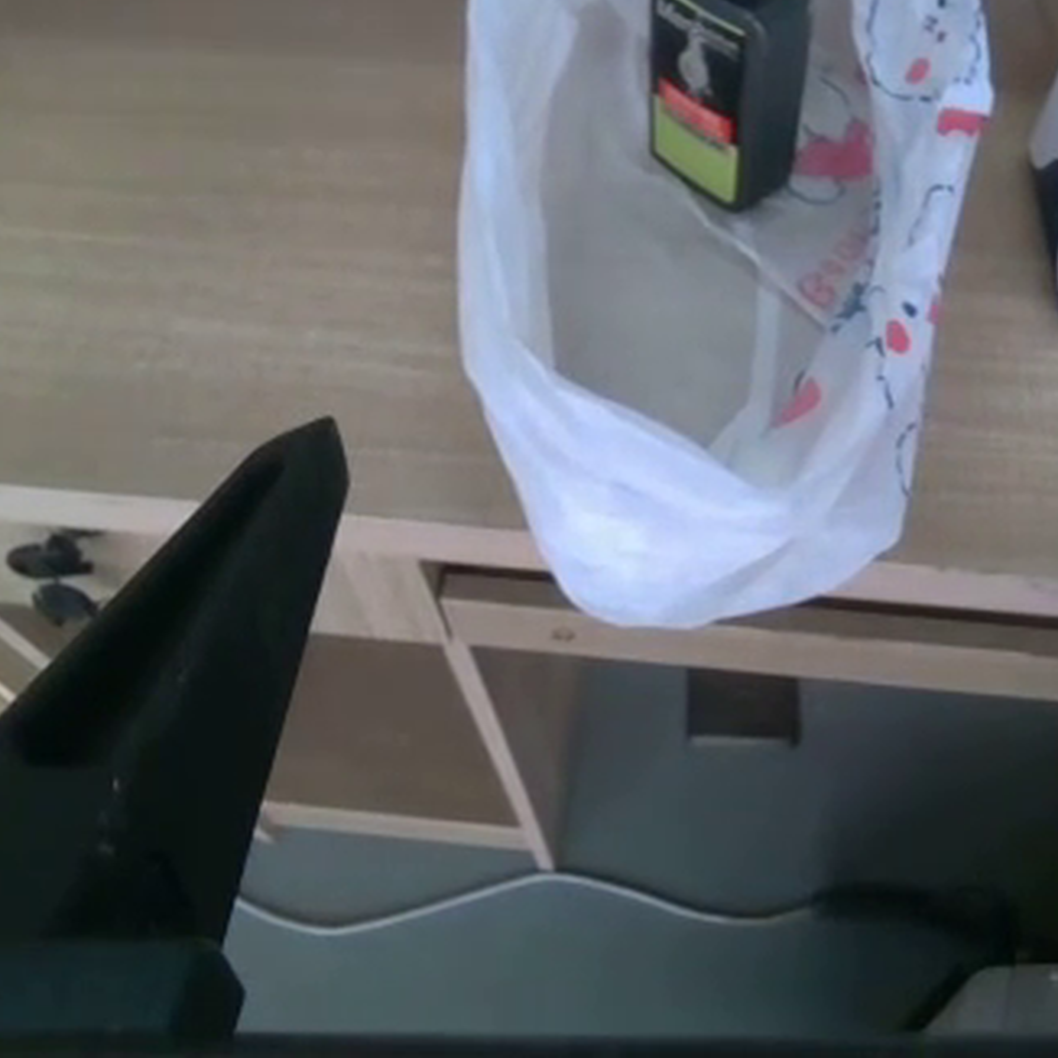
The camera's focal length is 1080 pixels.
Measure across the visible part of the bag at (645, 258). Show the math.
Real span ≈ 15.9 cm
Endpoints: (462, 258), (946, 258)
Span in pixels = 946 − 462 = 484 px
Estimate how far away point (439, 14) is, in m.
0.56
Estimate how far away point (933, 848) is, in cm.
101.9
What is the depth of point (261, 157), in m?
0.50
